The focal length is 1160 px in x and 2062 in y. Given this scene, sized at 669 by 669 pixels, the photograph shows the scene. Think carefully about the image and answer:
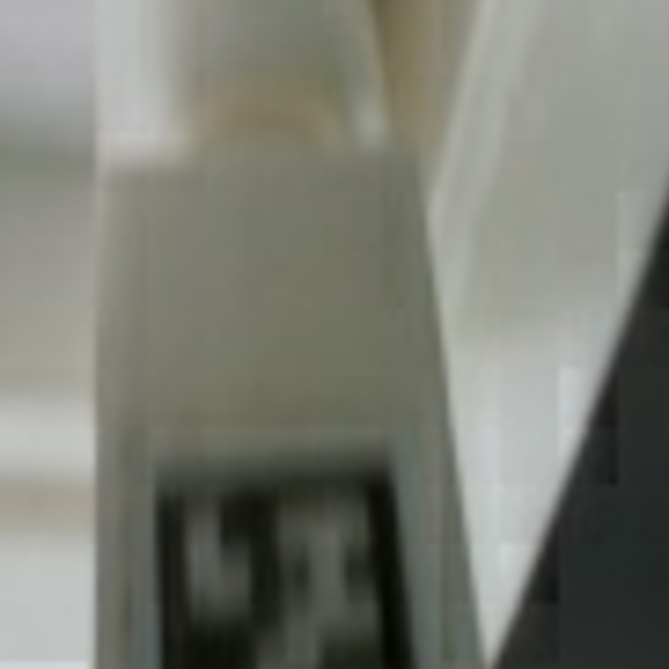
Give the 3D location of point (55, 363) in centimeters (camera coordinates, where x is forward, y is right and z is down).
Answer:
(14.0, -3.4, 0.2)

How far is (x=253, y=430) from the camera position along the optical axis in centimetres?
10.2

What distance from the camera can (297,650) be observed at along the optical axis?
9.5 cm

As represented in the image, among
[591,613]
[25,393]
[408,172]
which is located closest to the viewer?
[408,172]

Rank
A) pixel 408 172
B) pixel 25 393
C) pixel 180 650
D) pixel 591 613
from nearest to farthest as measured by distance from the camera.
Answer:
pixel 180 650 → pixel 408 172 → pixel 25 393 → pixel 591 613

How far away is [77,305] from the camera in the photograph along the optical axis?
5.68 inches

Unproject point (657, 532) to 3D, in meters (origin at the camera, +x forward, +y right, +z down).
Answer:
(0.215, 0.057, 0.020)

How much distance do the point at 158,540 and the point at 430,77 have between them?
0.054 m

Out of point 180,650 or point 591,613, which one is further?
point 591,613

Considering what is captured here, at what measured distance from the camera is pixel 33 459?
14.3 cm

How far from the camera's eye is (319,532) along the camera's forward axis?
0.099m

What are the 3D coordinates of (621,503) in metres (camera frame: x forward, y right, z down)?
(0.210, 0.050, 0.017)

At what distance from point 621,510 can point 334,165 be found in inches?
4.44

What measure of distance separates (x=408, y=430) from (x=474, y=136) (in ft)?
0.119

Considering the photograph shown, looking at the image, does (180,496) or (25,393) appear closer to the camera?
(180,496)

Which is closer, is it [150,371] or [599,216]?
[150,371]

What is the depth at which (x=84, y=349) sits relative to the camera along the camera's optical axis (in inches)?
5.58

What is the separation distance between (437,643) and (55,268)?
0.225 ft

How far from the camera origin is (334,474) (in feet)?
0.331

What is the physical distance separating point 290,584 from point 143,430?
0.050 ft

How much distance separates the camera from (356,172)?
0.113 m

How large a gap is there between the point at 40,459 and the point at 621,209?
0.073 metres

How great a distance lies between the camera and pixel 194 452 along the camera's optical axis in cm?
10.0
